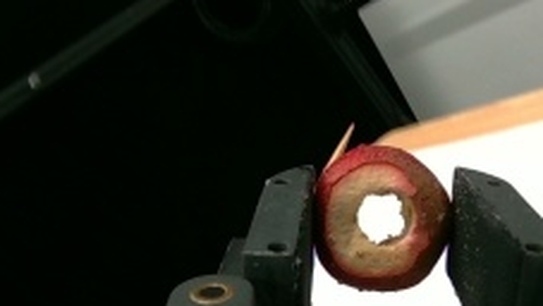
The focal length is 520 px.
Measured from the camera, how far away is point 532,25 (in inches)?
56.53

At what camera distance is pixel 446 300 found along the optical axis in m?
0.31

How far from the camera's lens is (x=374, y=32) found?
1.80 meters

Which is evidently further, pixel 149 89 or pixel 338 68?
pixel 338 68

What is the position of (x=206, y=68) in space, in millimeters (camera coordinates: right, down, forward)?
(-170, -232, 1489)

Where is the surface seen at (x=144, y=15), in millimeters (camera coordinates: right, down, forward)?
(-310, -343, 1381)

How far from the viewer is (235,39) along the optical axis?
1.53m

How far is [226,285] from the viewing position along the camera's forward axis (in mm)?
72

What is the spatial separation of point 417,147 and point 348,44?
3.484 ft

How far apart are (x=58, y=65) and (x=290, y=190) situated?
126.7 cm

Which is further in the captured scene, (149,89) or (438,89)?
(438,89)

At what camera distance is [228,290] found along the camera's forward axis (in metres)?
0.07

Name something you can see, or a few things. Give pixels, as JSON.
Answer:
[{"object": "cored strawberry slice", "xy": [381, 218]}]

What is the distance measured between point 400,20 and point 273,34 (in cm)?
44.0

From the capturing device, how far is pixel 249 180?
4.981ft

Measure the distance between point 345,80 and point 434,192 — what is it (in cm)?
152.0

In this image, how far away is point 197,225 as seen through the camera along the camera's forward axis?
4.673 feet

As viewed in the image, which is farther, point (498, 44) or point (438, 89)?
point (438, 89)
